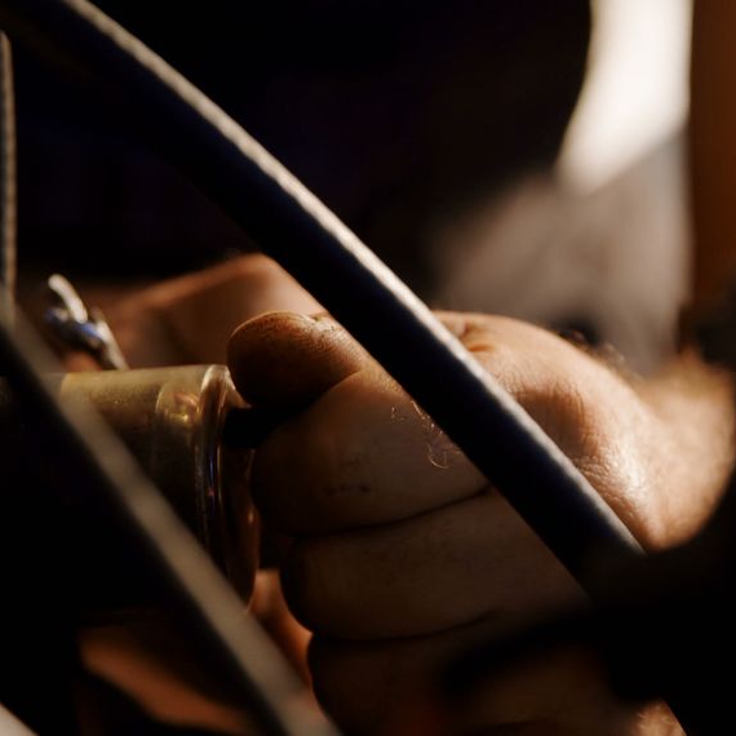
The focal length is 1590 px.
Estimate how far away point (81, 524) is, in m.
0.23
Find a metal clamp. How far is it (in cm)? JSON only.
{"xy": [81, 326], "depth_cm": 30.4}
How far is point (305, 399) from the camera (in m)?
0.26
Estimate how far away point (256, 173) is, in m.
0.22
